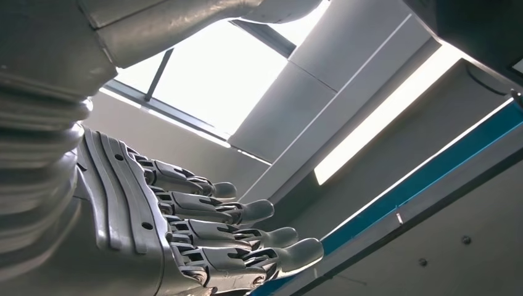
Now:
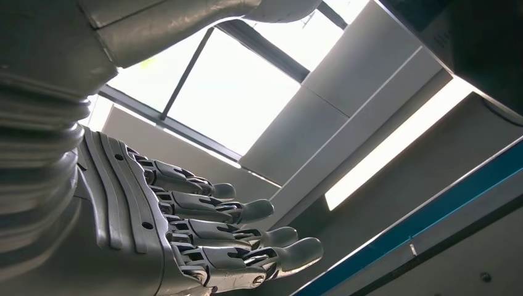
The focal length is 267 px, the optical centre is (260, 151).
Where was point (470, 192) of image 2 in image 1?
[453, 160]
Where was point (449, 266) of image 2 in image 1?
[433, 232]
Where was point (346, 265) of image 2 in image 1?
[336, 236]
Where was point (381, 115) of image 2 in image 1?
[368, 89]
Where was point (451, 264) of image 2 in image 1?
[435, 230]
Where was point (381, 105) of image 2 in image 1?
[368, 78]
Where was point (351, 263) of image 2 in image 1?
[341, 234]
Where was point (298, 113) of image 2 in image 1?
[285, 90]
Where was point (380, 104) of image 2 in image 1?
[368, 78]
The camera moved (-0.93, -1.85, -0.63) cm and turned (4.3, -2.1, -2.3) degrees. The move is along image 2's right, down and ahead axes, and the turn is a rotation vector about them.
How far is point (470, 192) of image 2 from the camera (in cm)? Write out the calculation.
Same point in image 1: (453, 160)
Lens distortion: small
Corrected for the turn = (453, 160) rotated by (-4.3, 2.1, 2.3) degrees = (469, 189)
Disparity in y = 189 - 192 = -3 px, too small to triangulate
Depth by eye ≈ 139.5 cm
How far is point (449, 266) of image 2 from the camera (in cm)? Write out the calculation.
Same point in image 1: (433, 232)
Lens distortion: small
Corrected for the turn = (433, 232) rotated by (-4.3, 2.1, 2.3) degrees = (448, 264)
Disparity in y = 264 - 266 = -2 px, too small to triangulate
Depth by eye ≈ 221.6 cm
